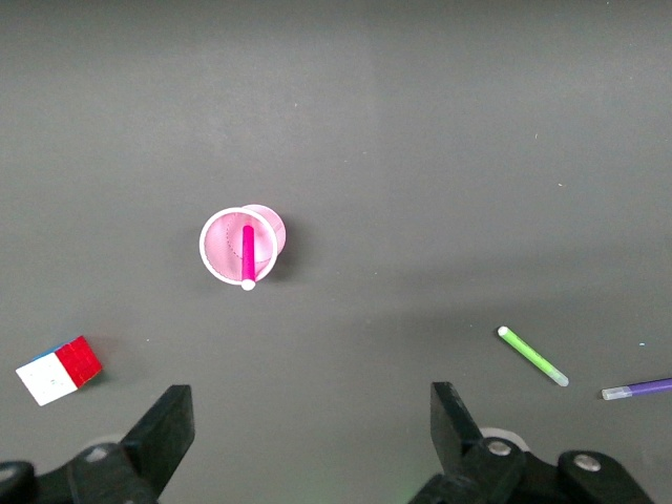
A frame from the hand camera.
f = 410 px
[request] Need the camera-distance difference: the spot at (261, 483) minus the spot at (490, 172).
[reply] 9.4 cm.
